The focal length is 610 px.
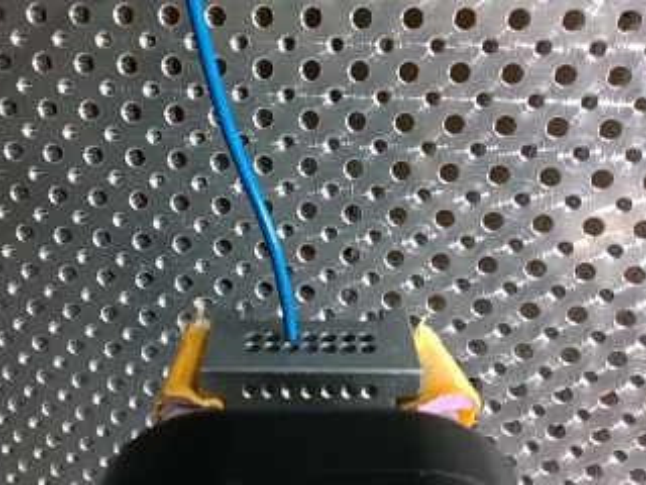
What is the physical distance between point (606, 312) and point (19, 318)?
0.938 ft

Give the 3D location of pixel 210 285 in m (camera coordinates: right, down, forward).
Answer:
(-0.054, 0.021, 0.292)

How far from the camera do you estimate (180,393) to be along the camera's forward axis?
0.104m

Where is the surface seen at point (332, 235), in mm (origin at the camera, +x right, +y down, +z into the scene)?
(4, -3, 279)

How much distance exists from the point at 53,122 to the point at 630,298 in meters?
0.268

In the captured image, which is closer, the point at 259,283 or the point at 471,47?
the point at 471,47

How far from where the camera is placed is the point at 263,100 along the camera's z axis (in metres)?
0.261

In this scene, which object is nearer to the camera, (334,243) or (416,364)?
(416,364)

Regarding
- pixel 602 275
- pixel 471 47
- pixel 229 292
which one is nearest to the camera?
pixel 471 47

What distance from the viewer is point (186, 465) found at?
75mm

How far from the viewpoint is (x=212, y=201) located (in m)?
0.278

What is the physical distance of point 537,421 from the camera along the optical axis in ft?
0.952

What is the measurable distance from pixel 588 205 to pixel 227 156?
0.157 m

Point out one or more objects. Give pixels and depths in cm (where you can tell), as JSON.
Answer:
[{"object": "blue cable", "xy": [249, 172]}, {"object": "small grey connector", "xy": [309, 350], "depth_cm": 10.9}]

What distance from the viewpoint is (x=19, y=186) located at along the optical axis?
11.47 inches

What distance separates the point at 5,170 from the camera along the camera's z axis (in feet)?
0.944

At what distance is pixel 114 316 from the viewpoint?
0.309m

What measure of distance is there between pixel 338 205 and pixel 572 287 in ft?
0.354
